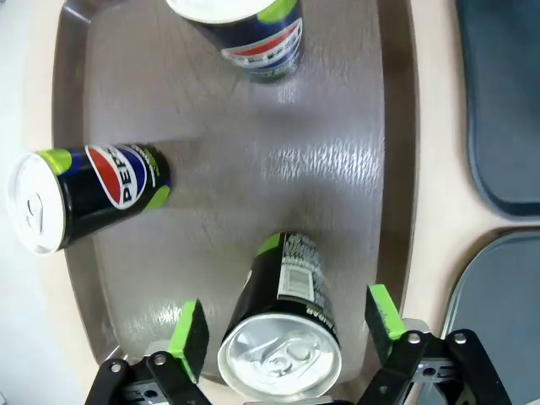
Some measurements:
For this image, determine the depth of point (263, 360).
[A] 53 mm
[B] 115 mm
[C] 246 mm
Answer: B
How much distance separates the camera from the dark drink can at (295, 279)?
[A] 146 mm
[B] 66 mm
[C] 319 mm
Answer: A
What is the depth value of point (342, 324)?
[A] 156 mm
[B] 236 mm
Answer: B
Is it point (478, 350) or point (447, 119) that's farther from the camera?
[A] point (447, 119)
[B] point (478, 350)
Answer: A
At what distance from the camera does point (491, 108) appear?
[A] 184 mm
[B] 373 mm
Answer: A
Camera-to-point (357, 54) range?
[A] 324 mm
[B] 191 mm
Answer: B
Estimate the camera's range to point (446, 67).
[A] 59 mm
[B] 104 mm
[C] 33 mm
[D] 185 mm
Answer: D
